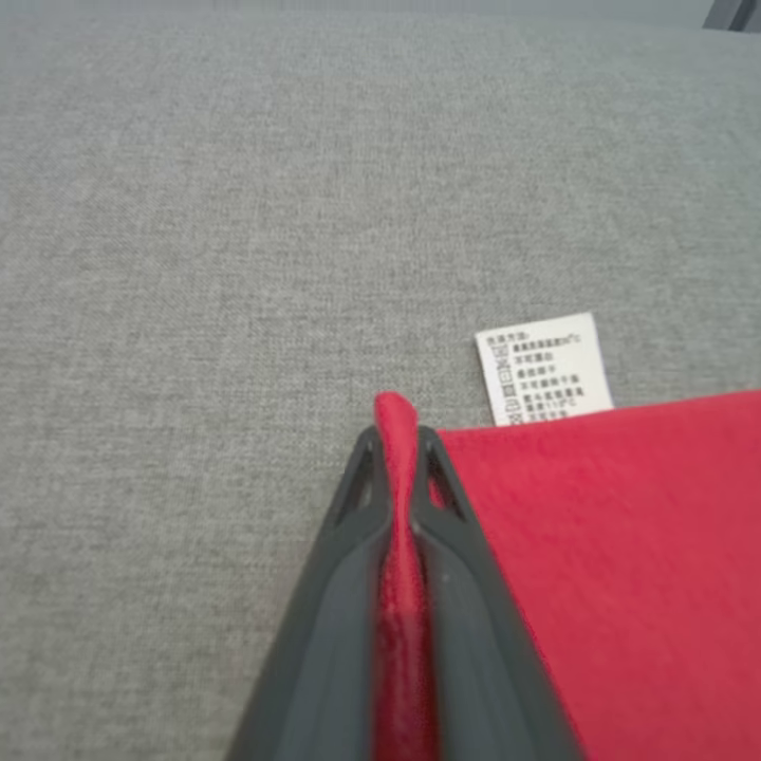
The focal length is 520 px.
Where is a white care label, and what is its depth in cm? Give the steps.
Position in the image: (543, 372)
Edges: (484, 381), (601, 359)
Apparent span = sqrt((601 - 484)**2 + (381 - 359)**2) = 119 px
Physical span ~ 2.7 cm
Distance from the camera = focal length * physical span / apparent span = 520 * 2.7 / 119 = 11.8 cm
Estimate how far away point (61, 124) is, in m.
0.16
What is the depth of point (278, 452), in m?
0.10
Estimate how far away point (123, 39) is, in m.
0.20
